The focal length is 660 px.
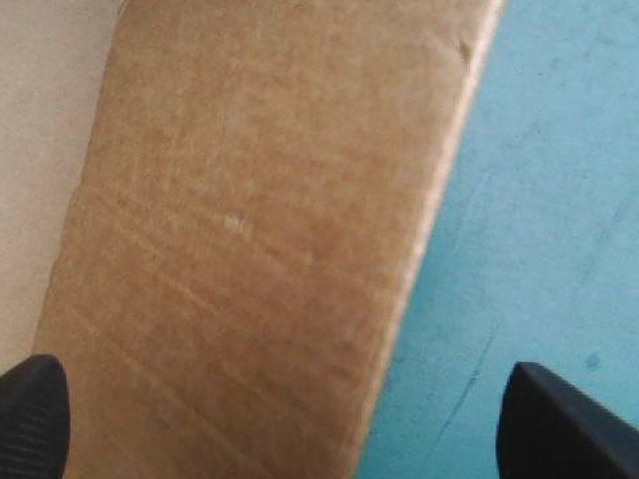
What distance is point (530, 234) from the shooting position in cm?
21.1

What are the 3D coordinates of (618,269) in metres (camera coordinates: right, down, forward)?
(0.093, 0.009, 0.213)

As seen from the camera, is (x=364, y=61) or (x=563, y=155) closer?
(x=364, y=61)

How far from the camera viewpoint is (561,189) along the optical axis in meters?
0.210

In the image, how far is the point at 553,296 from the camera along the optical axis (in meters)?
0.214

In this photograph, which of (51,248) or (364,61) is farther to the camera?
(51,248)

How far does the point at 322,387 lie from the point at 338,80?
0.050 metres

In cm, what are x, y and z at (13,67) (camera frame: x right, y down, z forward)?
(-9.7, -5.5, 20.5)

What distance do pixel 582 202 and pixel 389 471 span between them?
4.19 inches

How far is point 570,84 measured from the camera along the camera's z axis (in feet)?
0.674

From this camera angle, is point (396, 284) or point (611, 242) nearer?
point (396, 284)

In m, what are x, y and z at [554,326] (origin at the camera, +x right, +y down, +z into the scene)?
(0.074, 0.028, 0.215)

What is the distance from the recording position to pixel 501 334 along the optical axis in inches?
8.48

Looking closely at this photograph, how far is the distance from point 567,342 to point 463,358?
0.107ft

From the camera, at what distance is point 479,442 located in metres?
0.220

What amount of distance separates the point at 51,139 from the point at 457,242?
0.440 feet

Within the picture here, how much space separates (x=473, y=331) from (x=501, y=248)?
2.8 centimetres

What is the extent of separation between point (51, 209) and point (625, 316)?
0.610 feet

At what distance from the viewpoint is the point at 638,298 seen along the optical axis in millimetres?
214

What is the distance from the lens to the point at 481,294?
0.702 feet

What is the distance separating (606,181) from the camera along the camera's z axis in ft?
0.686
